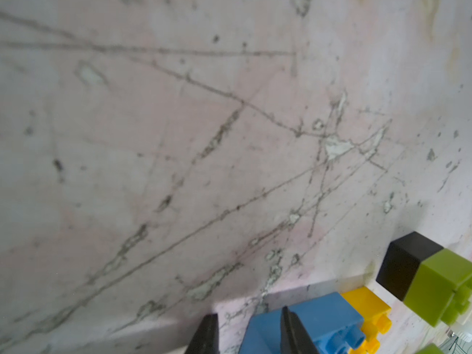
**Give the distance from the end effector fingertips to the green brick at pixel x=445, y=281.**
That's about 4.4 inches.

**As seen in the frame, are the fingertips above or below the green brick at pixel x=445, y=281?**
The fingertips appear below the green brick at pixel x=445, y=281 in the frame.

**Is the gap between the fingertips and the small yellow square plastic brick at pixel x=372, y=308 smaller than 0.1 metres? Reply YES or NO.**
YES

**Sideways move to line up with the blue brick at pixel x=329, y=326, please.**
Something like 1.4 inches right.

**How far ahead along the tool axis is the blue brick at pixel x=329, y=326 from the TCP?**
About 0.4 inches, forward only.

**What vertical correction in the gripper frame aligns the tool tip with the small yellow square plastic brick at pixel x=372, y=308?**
It's 1.3 inches down.

